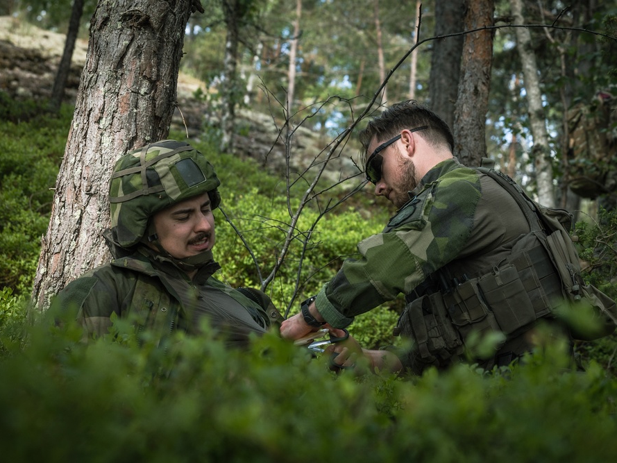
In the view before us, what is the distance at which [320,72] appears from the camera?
26149 mm

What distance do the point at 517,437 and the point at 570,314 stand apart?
330mm

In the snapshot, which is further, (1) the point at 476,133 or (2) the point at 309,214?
(2) the point at 309,214

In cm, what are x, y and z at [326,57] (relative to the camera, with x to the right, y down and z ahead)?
(101, -968, 2797)

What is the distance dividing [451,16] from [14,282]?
6.88m

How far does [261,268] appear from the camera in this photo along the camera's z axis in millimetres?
6142

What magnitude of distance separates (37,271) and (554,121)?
16719 millimetres

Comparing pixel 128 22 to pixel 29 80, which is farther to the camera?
pixel 29 80

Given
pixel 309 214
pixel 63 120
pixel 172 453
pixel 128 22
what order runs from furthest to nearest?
pixel 63 120 > pixel 309 214 > pixel 128 22 > pixel 172 453

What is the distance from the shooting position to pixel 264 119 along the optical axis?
58.4 feet

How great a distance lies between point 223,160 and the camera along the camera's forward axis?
35.1ft

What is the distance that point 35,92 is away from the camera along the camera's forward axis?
41.7 ft

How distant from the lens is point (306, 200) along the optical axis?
3591 mm

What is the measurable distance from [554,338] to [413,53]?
71.0ft

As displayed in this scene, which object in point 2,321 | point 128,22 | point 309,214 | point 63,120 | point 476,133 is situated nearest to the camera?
point 2,321

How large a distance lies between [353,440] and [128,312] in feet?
6.43

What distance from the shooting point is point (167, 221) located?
9.74ft

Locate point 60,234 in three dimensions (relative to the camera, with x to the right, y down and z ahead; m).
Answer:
(-1.63, 0.02, 3.35)

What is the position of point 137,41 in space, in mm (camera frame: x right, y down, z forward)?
(-1151, -1283, 3416)

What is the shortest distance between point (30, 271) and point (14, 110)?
6.36m

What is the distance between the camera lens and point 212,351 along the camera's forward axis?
99 cm

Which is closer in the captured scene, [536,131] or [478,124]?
[478,124]

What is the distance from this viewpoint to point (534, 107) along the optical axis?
8265 millimetres
